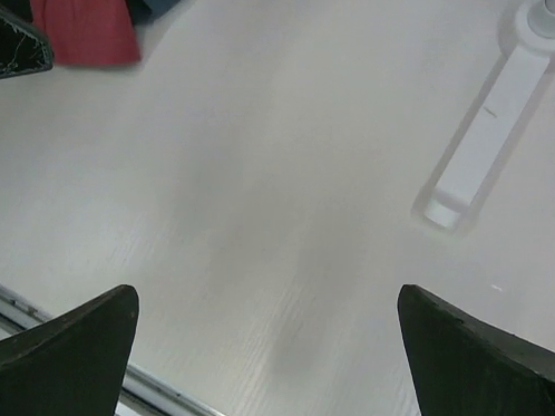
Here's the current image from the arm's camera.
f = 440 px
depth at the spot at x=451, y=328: 4.1 in
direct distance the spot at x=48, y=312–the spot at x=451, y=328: 13.7 in
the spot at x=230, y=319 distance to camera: 13.3 in
